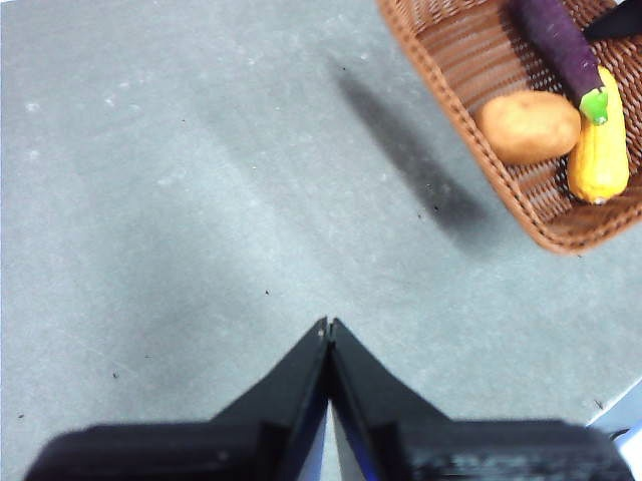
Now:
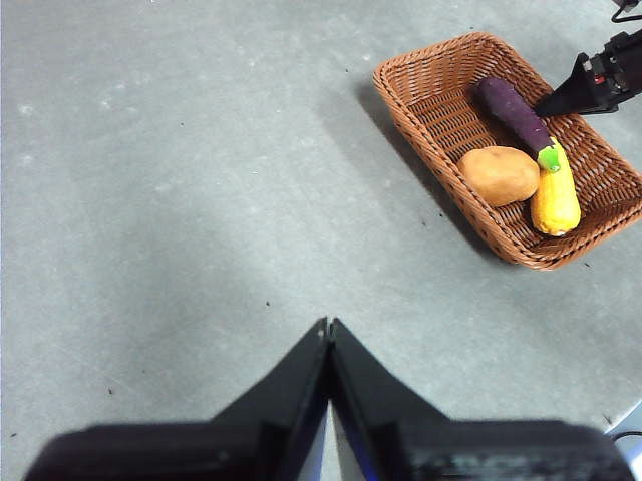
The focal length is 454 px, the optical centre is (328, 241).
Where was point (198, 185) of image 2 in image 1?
[199, 179]
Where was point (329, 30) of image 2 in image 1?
[327, 30]
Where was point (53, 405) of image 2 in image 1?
[59, 388]
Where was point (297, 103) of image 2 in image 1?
[296, 100]
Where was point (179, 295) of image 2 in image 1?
[181, 284]
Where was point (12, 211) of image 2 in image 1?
[19, 204]
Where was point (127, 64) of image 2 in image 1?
[131, 63]
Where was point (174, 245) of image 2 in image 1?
[176, 236]
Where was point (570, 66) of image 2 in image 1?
hidden
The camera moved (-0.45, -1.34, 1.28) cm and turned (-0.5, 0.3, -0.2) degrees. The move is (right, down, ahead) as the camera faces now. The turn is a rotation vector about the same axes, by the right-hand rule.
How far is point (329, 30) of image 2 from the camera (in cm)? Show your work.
In image 1: (327, 30)
Lens distortion: small
With the camera's turn undone = (327, 30) rotated by (0.5, -0.3, 0.2) degrees = (325, 25)
Disparity in y = 25 - 30 = -5 px, too small to triangulate
Depth ≈ 64.4 cm
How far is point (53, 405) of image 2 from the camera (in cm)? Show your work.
In image 1: (59, 388)
Lens distortion: small
With the camera's turn undone = (59, 388) rotated by (0.5, -0.3, 0.2) degrees = (56, 383)
Disparity in y = 383 - 405 = -22 px
Pixels from centre = 383 - 241 = 142 px
Depth = (focal length · move down - pixels from centre · move ahead) / disparity = (454 · (-1.34) - 142 · 1.28) / (-22) = (-608.36 - 181.76) / (-22) = -790.12 / (-22) = 35.9 cm
